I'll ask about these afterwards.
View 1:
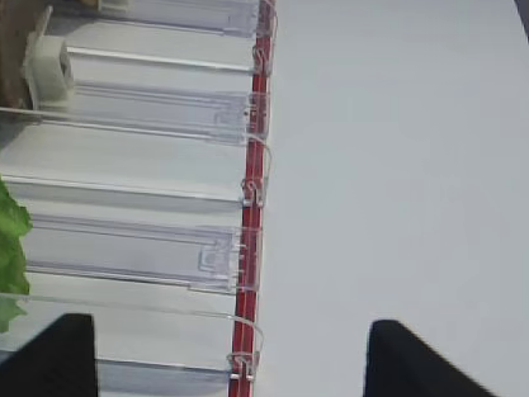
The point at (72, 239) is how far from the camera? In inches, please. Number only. 13.1
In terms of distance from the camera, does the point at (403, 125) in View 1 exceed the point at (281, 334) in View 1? Yes
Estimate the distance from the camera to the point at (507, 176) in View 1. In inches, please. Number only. 15.4
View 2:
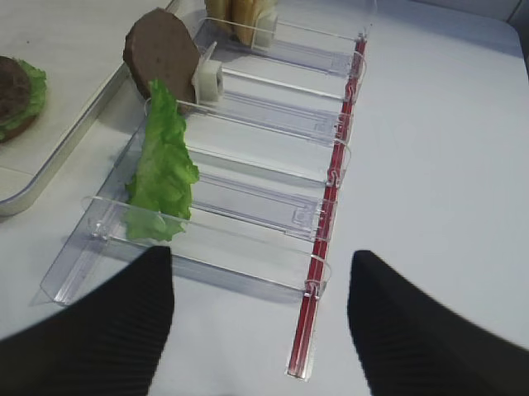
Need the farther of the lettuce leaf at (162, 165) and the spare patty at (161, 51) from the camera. spare patty
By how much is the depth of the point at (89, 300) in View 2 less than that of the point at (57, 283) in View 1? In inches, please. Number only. 9.0
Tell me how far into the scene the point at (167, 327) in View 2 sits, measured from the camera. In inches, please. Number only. 4.6
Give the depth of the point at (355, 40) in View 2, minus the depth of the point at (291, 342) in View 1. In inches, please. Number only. 7.2
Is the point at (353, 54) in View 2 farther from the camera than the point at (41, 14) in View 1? Yes
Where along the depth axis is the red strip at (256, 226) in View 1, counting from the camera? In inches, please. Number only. 13.7
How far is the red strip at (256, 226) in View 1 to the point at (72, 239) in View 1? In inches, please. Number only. 4.0
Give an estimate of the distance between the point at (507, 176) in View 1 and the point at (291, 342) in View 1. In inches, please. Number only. 7.2
